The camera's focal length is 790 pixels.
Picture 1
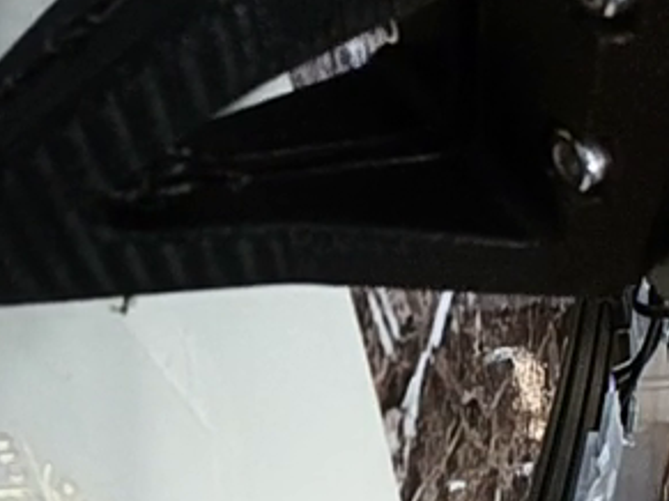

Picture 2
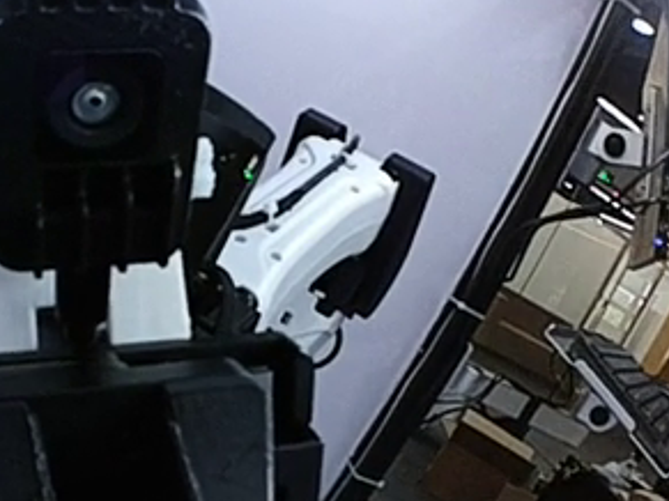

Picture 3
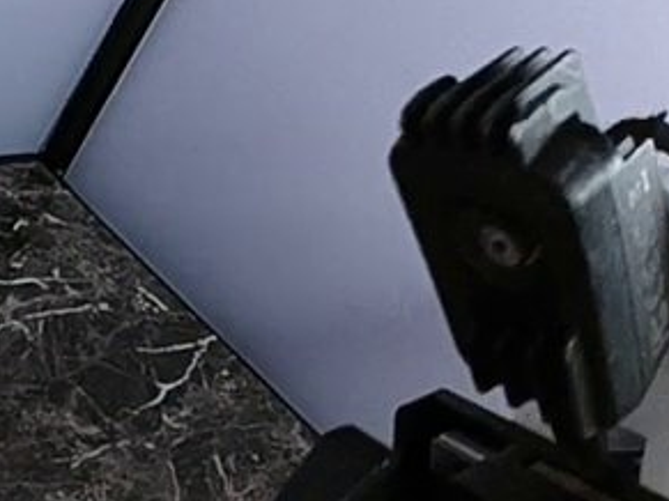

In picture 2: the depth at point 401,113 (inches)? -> About 28.4 inches
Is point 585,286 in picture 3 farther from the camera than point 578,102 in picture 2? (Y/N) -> N
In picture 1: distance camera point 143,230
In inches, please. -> About 2.8 inches
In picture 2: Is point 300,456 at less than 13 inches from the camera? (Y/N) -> Y
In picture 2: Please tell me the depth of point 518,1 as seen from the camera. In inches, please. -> About 28.5 inches
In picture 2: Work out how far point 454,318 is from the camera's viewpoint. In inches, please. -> About 30.7 inches
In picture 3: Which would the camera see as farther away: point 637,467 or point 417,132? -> Point 637,467
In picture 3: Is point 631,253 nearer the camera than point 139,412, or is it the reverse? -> Point 631,253
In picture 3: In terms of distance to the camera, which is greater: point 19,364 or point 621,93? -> Point 621,93
